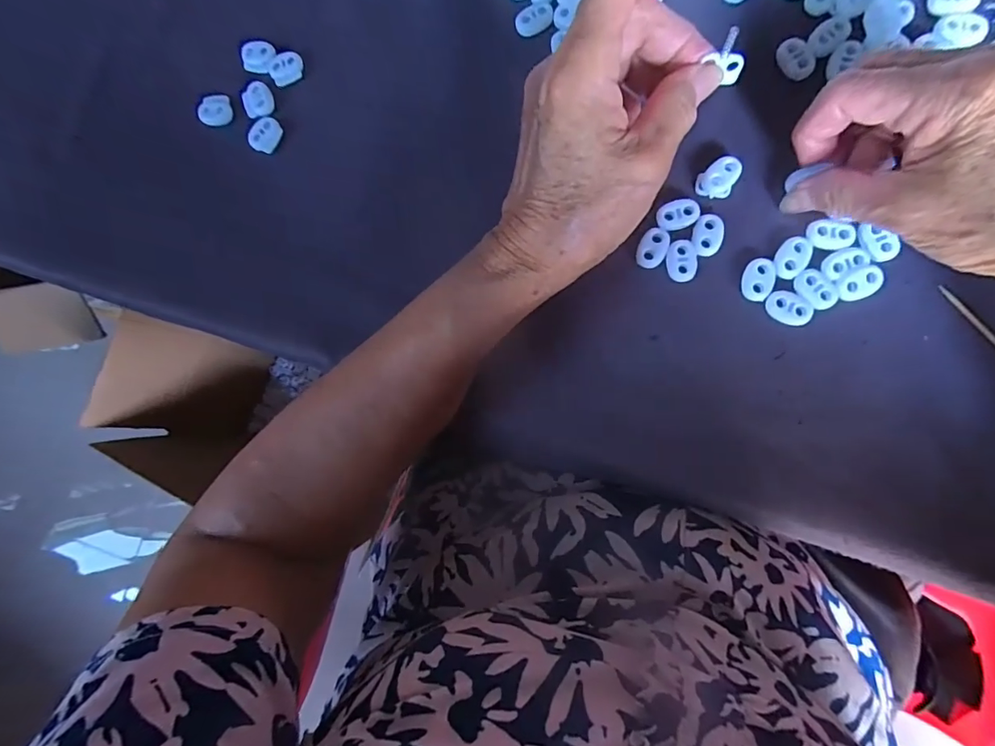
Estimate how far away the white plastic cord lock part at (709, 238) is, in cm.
25.4
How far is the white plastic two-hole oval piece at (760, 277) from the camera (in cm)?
24.9
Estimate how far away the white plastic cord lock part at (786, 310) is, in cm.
24.6
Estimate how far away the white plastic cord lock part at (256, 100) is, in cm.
30.6
